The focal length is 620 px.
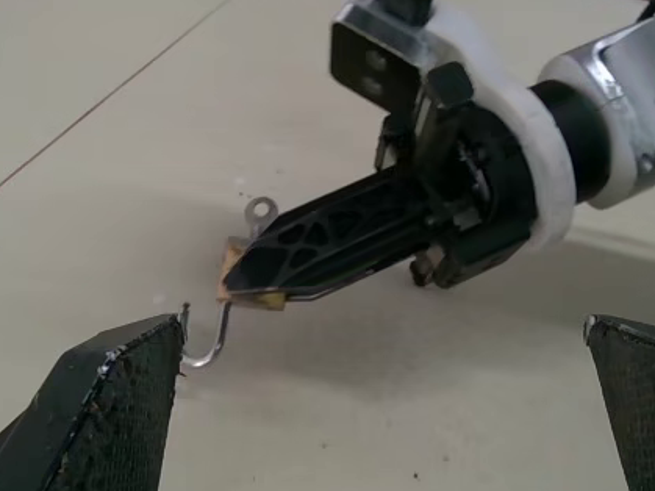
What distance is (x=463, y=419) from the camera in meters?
0.210

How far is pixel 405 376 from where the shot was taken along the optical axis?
8.74 inches

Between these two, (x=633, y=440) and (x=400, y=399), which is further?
(x=400, y=399)

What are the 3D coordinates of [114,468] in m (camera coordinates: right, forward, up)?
(-0.025, 0.071, -0.027)

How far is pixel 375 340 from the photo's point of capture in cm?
23.3

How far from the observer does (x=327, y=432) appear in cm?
19.8

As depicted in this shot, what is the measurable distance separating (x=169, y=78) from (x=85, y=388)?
0.346 meters

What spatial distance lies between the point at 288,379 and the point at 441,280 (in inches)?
2.50

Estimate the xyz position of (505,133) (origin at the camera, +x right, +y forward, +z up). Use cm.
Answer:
(5.6, 19.5, 3.5)

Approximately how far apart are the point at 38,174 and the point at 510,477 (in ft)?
0.799

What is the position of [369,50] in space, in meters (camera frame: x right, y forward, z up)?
(0.014, 0.216, 0.066)

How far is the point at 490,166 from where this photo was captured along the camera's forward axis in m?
0.193

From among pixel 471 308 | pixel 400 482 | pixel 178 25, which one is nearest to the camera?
pixel 400 482

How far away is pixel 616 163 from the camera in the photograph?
209 mm

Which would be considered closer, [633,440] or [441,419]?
[633,440]

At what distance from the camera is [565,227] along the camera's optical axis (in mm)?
201

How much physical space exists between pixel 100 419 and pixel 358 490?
13.3cm

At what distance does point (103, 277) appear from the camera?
24.2 centimetres

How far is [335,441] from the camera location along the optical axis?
19.6 cm

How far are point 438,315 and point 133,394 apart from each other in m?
0.184

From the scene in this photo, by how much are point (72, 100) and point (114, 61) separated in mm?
58

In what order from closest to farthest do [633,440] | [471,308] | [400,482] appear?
[633,440] → [400,482] → [471,308]
